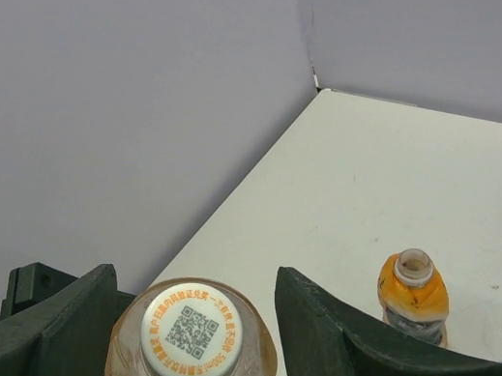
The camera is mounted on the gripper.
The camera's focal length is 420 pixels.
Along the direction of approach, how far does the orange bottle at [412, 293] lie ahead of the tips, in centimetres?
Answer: roughly 10.9 centimetres
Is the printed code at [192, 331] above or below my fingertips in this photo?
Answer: below
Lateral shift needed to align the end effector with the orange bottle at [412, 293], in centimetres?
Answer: 19.2 centimetres right
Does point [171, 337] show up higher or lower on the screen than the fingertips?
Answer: lower
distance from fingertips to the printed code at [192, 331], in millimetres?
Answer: roughly 31 millimetres
